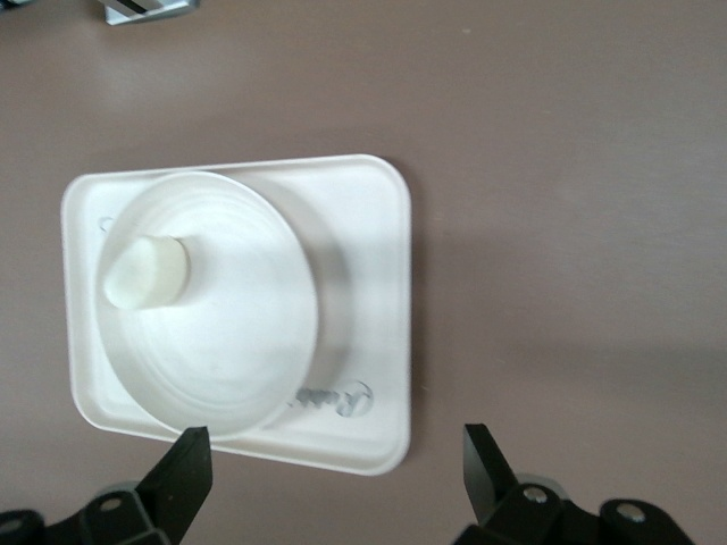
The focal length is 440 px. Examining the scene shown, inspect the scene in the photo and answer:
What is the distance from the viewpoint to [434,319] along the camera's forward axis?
29.7 cm

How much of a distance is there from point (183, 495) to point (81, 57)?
404 millimetres

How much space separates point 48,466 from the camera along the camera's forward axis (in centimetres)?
42.8

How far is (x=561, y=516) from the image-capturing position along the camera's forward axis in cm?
9.8

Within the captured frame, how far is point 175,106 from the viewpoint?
1.148 ft

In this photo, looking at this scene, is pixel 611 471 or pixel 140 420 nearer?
pixel 611 471

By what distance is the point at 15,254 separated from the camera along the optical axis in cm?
42.1

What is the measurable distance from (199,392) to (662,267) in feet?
1.119

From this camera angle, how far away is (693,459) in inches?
10.04

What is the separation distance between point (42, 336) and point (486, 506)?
1.494 feet

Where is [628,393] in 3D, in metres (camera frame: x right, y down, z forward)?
(0.159, 0.072, 0.263)

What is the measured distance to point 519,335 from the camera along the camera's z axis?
0.281 m

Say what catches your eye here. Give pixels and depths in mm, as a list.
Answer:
- plate [227, 330]: 345 mm
- tray [369, 284]: 306 mm
- bun [145, 273]: 323 mm

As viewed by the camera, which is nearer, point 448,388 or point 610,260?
point 610,260

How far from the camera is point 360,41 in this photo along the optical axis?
29.9 centimetres

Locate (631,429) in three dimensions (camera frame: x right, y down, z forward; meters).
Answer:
(0.161, 0.094, 0.264)

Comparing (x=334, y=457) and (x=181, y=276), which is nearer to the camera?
(x=334, y=457)

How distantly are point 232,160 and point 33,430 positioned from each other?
0.345m
